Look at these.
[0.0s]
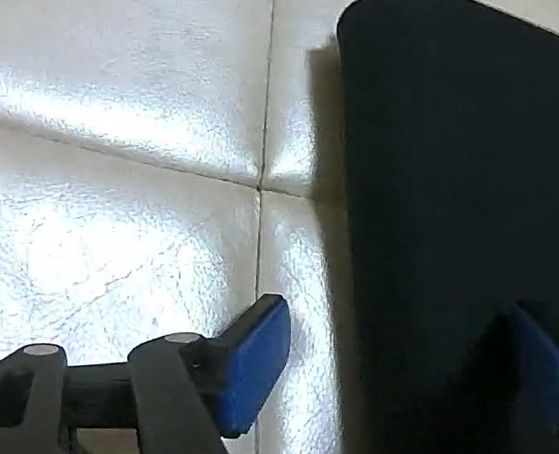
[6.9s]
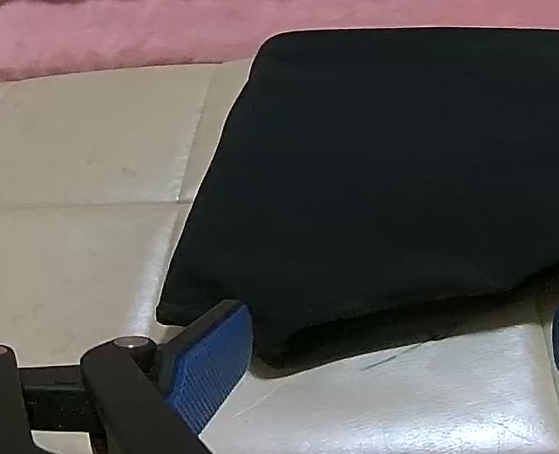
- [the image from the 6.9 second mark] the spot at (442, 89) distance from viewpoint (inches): 15.2
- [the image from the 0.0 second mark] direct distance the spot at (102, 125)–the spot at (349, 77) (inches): 2.8
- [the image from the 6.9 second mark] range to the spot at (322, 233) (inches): 12.5
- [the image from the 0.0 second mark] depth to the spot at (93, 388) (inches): 3.8
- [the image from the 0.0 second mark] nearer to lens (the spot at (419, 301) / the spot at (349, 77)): spot at (419, 301)
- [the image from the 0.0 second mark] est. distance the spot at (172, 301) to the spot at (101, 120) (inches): 2.1
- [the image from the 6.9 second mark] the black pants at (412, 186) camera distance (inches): 13.2
